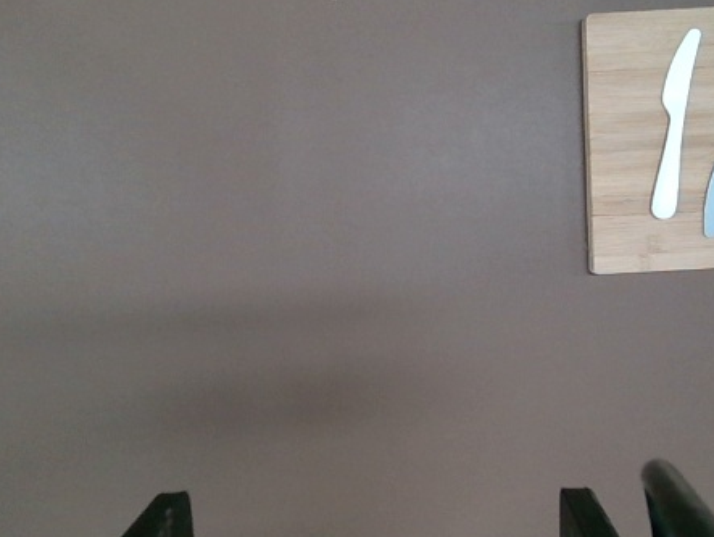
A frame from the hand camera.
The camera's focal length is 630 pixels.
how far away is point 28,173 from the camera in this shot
~0.627 m
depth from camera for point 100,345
~0.636 m
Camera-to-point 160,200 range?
~0.616 m
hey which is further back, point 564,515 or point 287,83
Point 287,83
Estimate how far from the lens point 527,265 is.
~0.585 m
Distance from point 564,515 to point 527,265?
~0.466 m
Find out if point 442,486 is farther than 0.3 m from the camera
Yes
